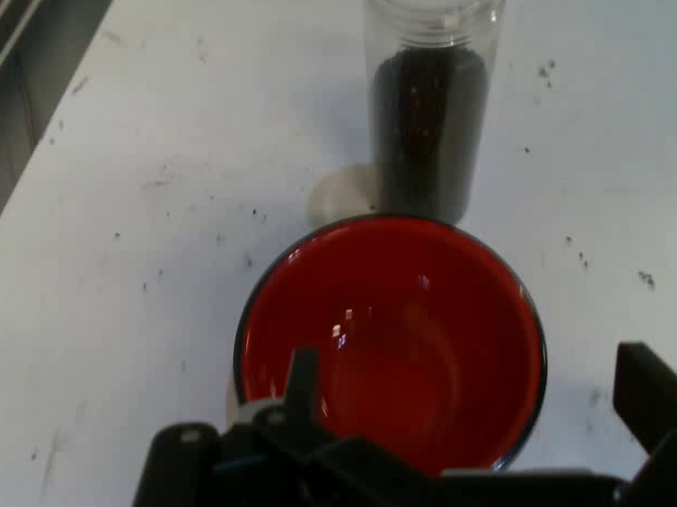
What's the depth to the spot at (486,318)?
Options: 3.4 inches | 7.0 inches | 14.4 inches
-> 14.4 inches
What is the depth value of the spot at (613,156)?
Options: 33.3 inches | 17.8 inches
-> 17.8 inches
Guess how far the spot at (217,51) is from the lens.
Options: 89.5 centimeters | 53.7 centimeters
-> 53.7 centimeters
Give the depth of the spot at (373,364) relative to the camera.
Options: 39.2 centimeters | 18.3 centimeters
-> 39.2 centimeters
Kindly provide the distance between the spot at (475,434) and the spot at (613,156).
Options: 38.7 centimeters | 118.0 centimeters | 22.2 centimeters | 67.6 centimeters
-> 22.2 centimeters
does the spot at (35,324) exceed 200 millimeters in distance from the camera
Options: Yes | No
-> Yes
